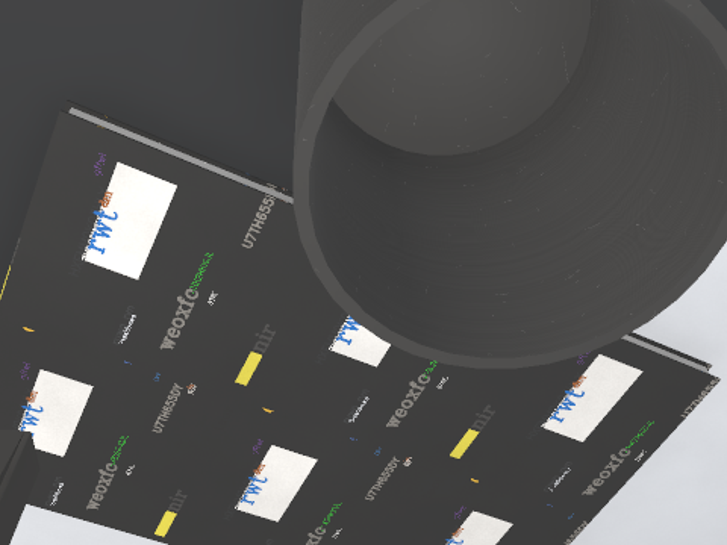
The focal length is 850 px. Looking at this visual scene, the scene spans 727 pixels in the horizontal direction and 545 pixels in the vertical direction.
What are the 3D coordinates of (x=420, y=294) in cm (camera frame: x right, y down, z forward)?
(1.3, 0.5, 19.7)

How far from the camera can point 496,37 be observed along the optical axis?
249 millimetres

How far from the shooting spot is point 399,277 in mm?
198

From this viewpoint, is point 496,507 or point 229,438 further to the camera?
point 496,507

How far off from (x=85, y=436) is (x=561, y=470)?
0.186m

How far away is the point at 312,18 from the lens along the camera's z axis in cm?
19.2

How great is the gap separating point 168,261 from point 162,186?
0.027 metres

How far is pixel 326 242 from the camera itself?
0.174 m

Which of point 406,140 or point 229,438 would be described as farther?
point 229,438

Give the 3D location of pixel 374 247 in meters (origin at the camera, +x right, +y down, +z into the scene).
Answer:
(0.003, -0.006, 0.203)

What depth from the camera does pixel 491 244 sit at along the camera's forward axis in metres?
0.221

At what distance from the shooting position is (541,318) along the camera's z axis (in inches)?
7.56

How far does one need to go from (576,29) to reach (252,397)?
168 millimetres

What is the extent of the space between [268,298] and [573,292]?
0.124 metres

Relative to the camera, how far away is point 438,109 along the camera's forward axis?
260mm

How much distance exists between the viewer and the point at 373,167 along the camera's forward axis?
24.4 centimetres

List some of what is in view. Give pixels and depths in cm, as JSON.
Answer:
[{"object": "book", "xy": [268, 383], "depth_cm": 30.9}, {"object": "mug", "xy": [517, 167], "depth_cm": 25.0}]
